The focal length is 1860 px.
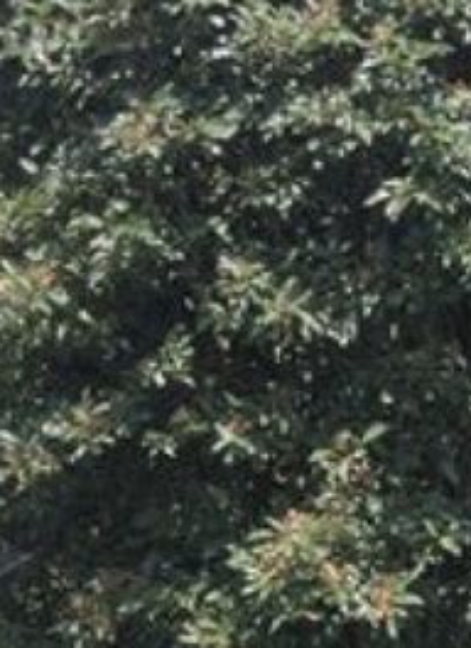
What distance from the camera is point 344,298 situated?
4.29 m

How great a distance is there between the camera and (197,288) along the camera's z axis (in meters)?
4.40

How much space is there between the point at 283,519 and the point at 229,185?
0.78m

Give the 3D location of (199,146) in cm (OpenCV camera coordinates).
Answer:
(-8, -41, 428)

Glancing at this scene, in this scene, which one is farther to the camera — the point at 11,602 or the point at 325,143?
the point at 11,602

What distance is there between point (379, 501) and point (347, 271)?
1.75 feet

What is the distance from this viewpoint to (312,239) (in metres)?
4.41

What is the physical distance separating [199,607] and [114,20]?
54.1 inches

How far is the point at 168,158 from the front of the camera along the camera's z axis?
4.29m

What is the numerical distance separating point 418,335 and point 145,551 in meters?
0.86

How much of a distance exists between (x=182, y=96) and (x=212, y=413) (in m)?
0.74

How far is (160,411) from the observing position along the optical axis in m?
4.52

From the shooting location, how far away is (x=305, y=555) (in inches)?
166

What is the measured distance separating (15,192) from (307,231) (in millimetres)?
721

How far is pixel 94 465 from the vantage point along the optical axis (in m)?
4.67

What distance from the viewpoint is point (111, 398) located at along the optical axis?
4466 millimetres

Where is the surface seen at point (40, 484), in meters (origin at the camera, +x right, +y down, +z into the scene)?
(-0.48, 0.40, 4.72)

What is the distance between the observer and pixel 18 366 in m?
4.60

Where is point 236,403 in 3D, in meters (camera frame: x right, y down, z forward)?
(0.00, 0.19, 4.40)
